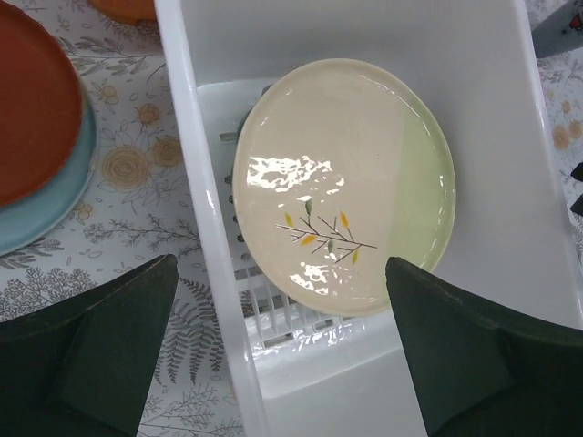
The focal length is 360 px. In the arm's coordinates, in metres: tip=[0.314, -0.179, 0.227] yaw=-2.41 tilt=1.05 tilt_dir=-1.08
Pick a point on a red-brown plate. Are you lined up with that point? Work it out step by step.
Red-brown plate: pixel (41, 104)
Where the gripper would land if it went straight down: (201, 264)
Offset right in the picture ~ -0.137 m
Offset up in the picture ~ 0.131 m
Picture right, in the arm's axes = (cos(yaw), sin(yaw)) = (cos(-2.41), sin(-2.41)) = (-0.744, -0.668)
Picture up, in the arm's axes = (-sin(yaw), cos(yaw)) = (0.668, -0.744)
Move = offset right * picture right + offset up * picture up = -0.137 * (-0.744, -0.668) + 0.131 * (0.668, -0.744) = (0.189, -0.006) m
Goal = tip + move = (0.314, -0.179) + (0.189, -0.006) = (0.503, -0.185) m
Length of the move = sqrt(0.189**2 + (-0.006)**2) = 0.189 m
Lined up (within 0.02 m)? 0.189 >= 0.02, so no
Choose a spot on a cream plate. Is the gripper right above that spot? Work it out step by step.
Cream plate: pixel (344, 181)
Where the gripper would land if it went straight down: (201, 264)
Offset right in the picture ~ 0.098 m
Offset up in the picture ~ 0.068 m
Picture right, in the arm's axes = (cos(yaw), sin(yaw)) = (cos(-2.41), sin(-2.41)) = (-0.744, -0.668)
Picture up, in the arm's axes = (-sin(yaw), cos(yaw)) = (0.668, -0.744)
Move = offset right * picture right + offset up * picture up = 0.098 * (-0.744, -0.668) + 0.068 * (0.668, -0.744) = (-0.027, -0.116) m
Goal = tip + move = (0.314, -0.179) + (-0.027, -0.116) = (0.287, -0.295) m
Length of the move = sqrt((-0.027)**2 + (-0.116)**2) = 0.119 m
Lined up (within 0.02 m)? 0.119 >= 0.02, so no
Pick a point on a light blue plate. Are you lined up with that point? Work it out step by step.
Light blue plate: pixel (27, 218)
Where the gripper would land if it went straight down: (201, 264)
Offset right in the picture ~ -0.142 m
Offset up in the picture ~ 0.036 m
Picture right, in the arm's axes = (cos(yaw), sin(yaw)) = (cos(-2.41), sin(-2.41)) = (-0.744, -0.668)
Picture up, in the arm's axes = (-sin(yaw), cos(yaw)) = (0.668, -0.744)
Move = offset right * picture right + offset up * picture up = -0.142 * (-0.744, -0.668) + 0.036 * (0.668, -0.744) = (0.130, 0.068) m
Goal = tip + move = (0.314, -0.179) + (0.130, 0.068) = (0.444, -0.111) m
Length of the move = sqrt(0.130**2 + 0.068**2) = 0.147 m
Lined up (within 0.02 m)? 0.147 >= 0.02, so no
